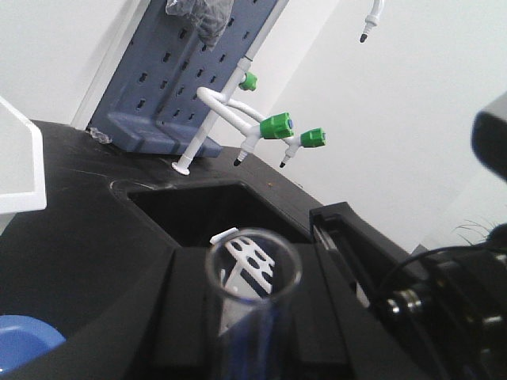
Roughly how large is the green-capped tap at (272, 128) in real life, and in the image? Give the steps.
Actual size ≈ 5.4 cm
Opposite edges: (261, 131), (292, 123)
Size in the image = √((292 - 261)² + (131 - 123)²) = 32 px
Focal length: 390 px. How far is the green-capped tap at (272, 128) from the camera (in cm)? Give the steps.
Distance = focal length × actual size / size in the image = 390 × 5.4 / 32 = 65.8 cm
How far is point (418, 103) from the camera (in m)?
1.276
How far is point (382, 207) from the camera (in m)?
1.338
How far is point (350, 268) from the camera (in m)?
0.213
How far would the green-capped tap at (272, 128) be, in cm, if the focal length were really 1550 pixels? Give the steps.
Distance = focal length × actual size / size in the image = 1550 × 5.4 / 32 = 261.6 cm
